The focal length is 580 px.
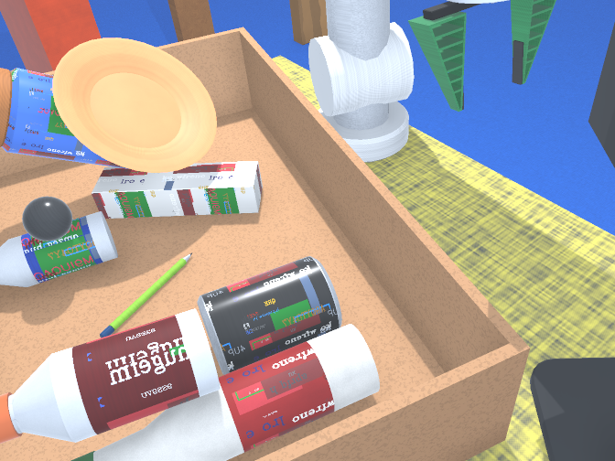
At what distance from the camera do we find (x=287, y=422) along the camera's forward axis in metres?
0.44

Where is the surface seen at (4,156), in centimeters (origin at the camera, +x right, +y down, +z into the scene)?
(-38.7, -9.4, 77.3)

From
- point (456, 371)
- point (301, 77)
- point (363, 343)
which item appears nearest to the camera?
point (456, 371)

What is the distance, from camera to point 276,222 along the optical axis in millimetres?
669

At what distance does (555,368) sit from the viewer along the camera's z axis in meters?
0.48

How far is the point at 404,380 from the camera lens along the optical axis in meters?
0.50

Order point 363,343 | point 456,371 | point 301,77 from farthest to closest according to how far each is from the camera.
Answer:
1. point 301,77
2. point 363,343
3. point 456,371

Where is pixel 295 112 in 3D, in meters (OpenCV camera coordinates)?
(-0.014, -0.134, 0.668)

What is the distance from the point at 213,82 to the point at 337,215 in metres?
0.30

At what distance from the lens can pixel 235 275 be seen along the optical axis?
61.2 cm

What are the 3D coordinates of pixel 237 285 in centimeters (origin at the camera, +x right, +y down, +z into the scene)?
(-5.9, 4.7, 50.2)

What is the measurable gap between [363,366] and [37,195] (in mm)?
504

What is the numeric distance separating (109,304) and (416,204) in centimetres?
35.1

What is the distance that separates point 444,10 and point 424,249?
6.98 inches

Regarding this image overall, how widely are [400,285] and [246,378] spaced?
0.554 feet

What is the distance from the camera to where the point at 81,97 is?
0.62 m

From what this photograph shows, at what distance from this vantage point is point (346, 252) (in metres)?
0.62

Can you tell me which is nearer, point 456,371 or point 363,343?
point 456,371

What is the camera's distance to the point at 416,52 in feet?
7.55

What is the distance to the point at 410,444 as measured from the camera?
0.39m

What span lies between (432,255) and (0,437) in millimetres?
320
